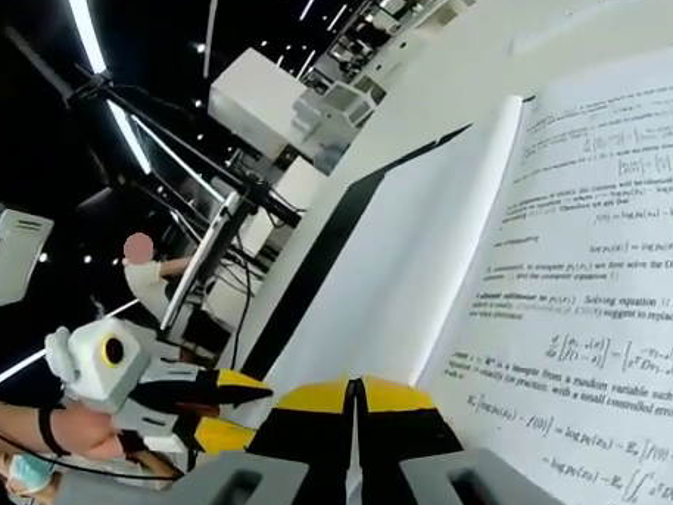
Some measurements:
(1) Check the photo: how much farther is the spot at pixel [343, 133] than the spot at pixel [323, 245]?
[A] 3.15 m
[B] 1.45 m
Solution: [A] 3.15 m
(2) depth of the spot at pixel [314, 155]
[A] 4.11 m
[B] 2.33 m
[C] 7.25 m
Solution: [A] 4.11 m
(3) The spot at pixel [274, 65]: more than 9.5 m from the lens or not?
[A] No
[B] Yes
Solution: [A] No
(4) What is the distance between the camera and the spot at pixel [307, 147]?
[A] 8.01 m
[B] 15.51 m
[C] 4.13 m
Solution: [C] 4.13 m
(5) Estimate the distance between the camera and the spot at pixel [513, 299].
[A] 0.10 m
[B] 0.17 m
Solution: [A] 0.10 m
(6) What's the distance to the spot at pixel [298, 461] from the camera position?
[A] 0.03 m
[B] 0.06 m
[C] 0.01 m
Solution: [B] 0.06 m
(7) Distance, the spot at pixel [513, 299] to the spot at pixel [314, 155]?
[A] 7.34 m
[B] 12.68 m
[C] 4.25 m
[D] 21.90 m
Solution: [C] 4.25 m
